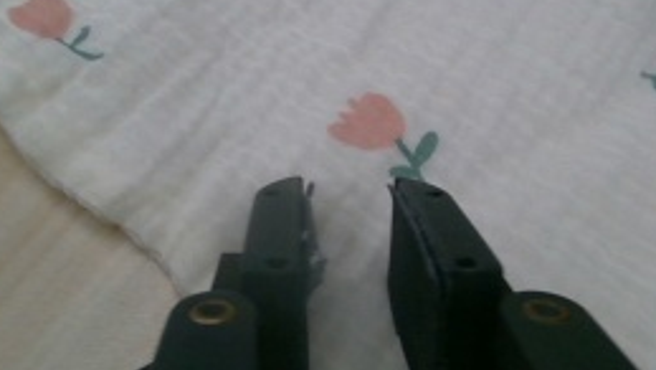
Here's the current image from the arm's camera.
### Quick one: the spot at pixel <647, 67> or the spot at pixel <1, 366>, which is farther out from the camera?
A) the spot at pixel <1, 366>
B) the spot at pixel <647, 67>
B

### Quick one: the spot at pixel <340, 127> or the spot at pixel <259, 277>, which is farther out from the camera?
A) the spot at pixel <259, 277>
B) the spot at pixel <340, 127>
B

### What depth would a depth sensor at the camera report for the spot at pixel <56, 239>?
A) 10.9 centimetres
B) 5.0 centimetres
A

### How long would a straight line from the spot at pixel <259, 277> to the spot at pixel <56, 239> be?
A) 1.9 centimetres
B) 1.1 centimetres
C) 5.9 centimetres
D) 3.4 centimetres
C

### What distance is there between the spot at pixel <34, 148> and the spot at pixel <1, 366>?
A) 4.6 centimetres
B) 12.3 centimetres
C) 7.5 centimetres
A

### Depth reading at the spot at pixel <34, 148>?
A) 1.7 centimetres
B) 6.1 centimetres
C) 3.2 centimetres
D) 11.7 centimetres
D

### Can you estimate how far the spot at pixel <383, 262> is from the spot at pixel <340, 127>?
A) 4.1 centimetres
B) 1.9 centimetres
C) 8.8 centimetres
A

